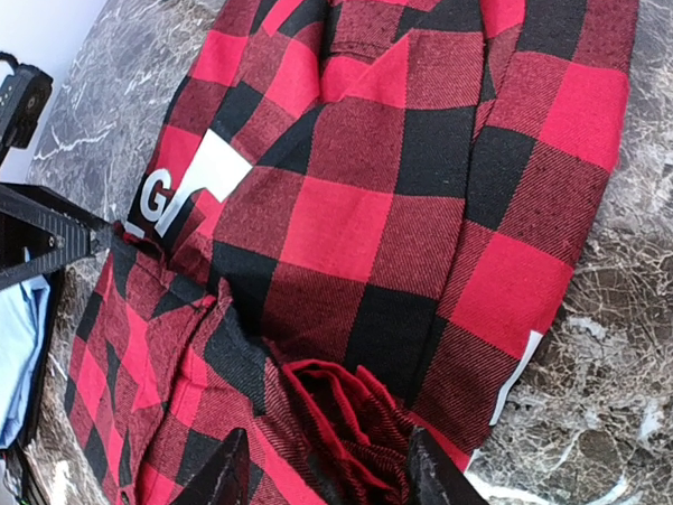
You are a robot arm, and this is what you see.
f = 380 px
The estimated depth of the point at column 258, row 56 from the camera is 20cm.
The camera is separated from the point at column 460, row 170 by 14cm.
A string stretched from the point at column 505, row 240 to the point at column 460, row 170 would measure 3cm.
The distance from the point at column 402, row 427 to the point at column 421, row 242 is 7cm.
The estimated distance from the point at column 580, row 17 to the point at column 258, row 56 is 17cm.
